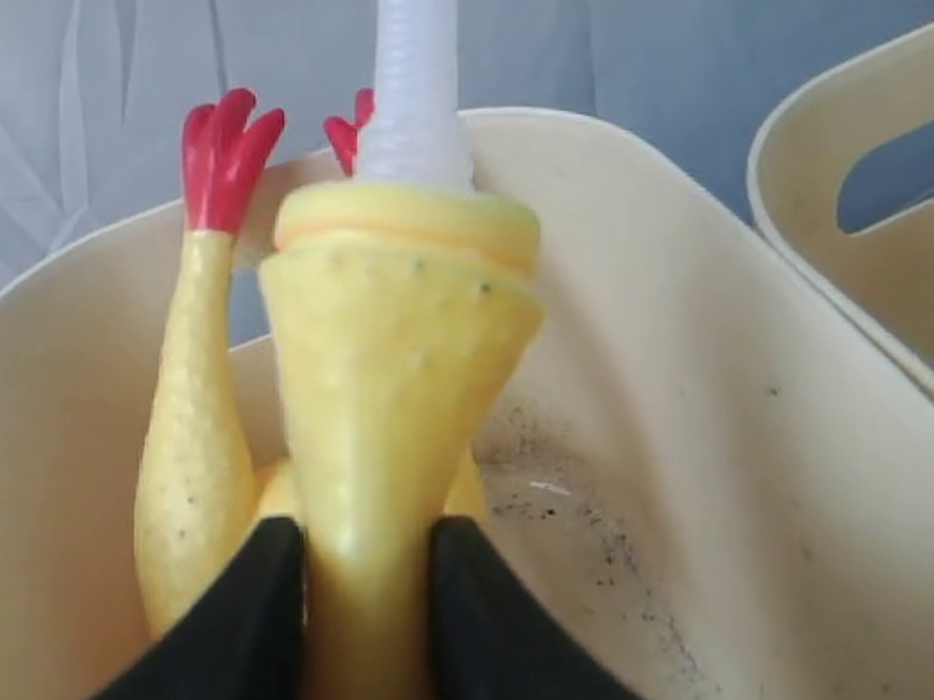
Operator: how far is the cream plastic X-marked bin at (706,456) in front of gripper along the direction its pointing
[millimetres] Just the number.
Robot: 81
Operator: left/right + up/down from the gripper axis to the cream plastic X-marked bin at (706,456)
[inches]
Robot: 3.1 to the right, then 1.0 down
